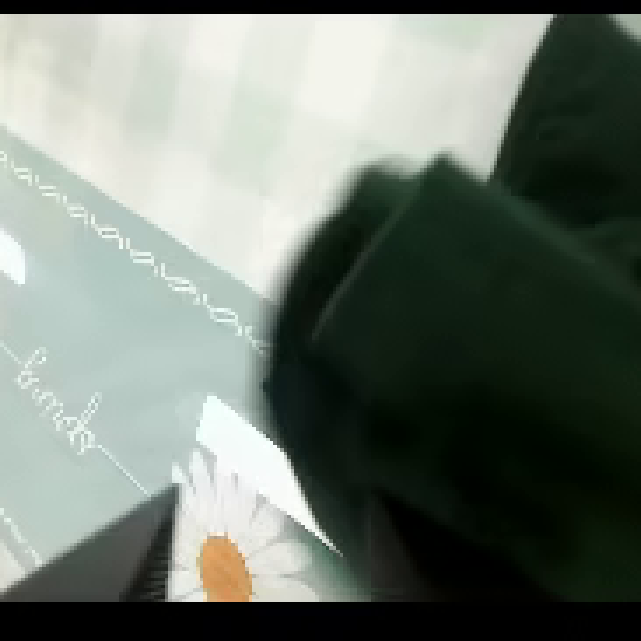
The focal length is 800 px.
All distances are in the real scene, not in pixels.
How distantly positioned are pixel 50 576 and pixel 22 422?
0.422m

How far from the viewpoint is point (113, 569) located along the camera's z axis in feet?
0.454

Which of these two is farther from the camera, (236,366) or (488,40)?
(236,366)

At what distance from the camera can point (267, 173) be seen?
33.6cm

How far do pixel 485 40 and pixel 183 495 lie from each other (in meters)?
0.253

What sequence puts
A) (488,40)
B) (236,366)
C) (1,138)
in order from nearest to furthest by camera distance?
(488,40) → (236,366) → (1,138)

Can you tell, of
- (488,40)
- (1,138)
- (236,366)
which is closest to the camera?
(488,40)

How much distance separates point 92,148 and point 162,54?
0.080 metres

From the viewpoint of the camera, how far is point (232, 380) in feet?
1.189

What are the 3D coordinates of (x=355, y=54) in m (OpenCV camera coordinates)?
(0.013, -0.097, 0.299)

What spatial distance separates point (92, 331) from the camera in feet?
1.482

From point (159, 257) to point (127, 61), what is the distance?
10.1cm

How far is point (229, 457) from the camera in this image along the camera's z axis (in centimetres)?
36.8

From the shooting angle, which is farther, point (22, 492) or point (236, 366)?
point (22, 492)

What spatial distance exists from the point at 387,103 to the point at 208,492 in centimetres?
20.1

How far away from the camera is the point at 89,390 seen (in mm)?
459

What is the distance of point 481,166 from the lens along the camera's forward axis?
26.3 centimetres

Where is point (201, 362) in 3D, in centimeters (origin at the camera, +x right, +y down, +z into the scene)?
(-5.7, 2.0, 37.9)

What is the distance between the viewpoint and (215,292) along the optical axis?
367 mm

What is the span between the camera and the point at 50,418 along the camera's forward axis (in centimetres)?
49.7

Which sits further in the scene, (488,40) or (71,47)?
(71,47)

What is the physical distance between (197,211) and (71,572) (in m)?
0.255

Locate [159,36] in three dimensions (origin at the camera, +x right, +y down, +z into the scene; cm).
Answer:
(-7.7, -13.5, 38.4)
